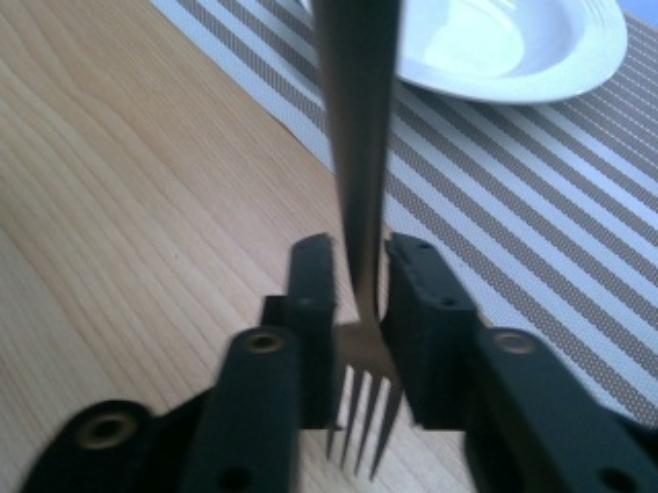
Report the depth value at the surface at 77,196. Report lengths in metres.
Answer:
0.208 m
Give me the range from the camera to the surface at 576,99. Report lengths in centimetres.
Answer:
29.2 cm
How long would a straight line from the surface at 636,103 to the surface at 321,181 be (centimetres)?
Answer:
22.5 cm
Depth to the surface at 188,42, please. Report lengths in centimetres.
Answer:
27.3 cm
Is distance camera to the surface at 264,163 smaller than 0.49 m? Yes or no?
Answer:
yes
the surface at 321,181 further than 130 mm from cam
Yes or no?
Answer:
yes
